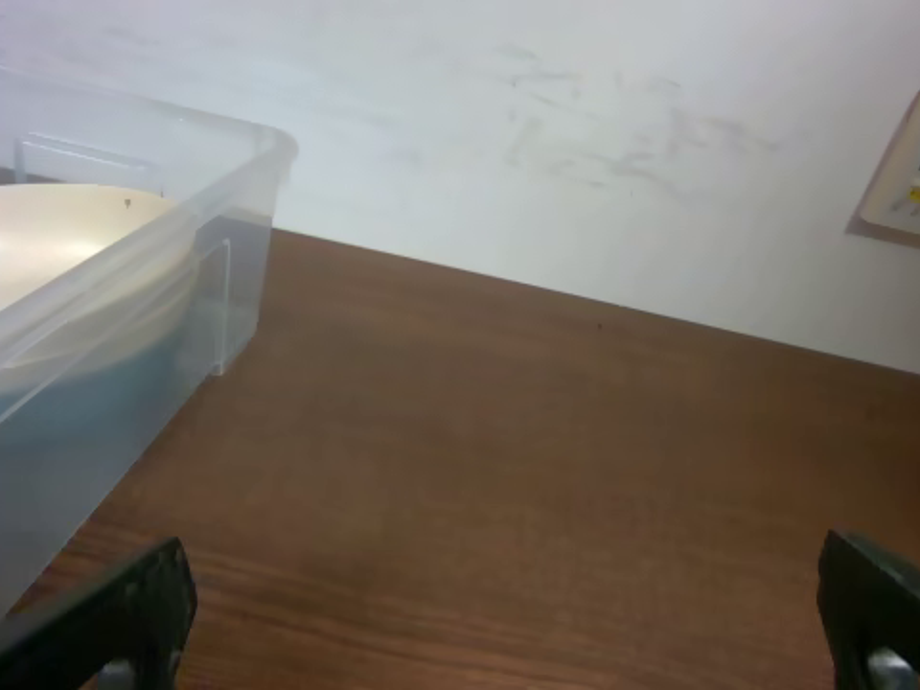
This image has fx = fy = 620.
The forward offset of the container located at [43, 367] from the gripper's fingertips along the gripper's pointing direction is 11.7 cm.
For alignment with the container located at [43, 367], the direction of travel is left.
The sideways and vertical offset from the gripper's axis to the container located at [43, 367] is 15.5 cm to the left and 2.5 cm down.
